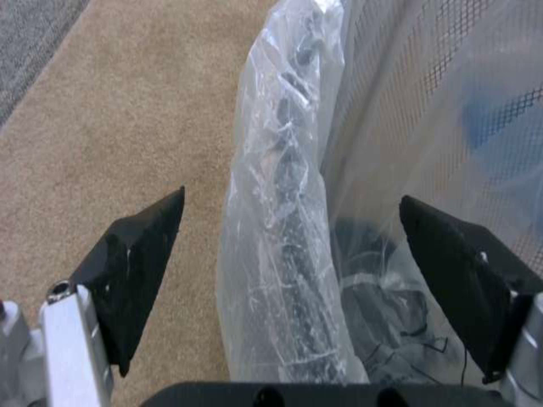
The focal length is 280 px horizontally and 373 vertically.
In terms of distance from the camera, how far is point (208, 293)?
0.313m

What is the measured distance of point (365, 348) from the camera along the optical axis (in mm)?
306

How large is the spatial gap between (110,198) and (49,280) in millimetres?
91

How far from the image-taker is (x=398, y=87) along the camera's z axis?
0.199 meters

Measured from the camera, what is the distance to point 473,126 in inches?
7.98

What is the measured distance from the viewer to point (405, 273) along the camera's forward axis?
0.328 meters

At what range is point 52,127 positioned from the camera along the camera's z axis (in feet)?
1.194

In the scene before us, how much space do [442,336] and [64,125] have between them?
513 millimetres

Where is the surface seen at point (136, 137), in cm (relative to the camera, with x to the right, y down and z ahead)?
(-18.6, -6.9, 37.0)

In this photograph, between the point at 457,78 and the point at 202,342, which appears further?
the point at 202,342

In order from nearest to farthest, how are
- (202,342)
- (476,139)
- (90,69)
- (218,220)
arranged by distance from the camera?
(476,139) → (202,342) → (218,220) → (90,69)

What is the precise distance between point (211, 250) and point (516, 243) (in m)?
0.286

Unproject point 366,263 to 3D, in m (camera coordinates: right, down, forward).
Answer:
(0.113, 0.053, 0.335)

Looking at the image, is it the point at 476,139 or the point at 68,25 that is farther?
the point at 68,25

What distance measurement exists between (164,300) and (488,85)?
12.83 inches

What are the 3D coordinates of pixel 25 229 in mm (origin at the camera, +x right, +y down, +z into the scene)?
(-290, 21, 315)

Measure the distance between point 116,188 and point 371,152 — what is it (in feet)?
0.993

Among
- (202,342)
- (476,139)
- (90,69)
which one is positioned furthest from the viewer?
(90,69)

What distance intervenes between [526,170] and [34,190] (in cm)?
49.1

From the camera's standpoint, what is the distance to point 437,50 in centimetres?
17.7

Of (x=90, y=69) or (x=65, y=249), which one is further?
(x=90, y=69)

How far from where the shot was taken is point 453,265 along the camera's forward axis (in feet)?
0.302

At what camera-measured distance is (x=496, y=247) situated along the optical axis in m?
0.086
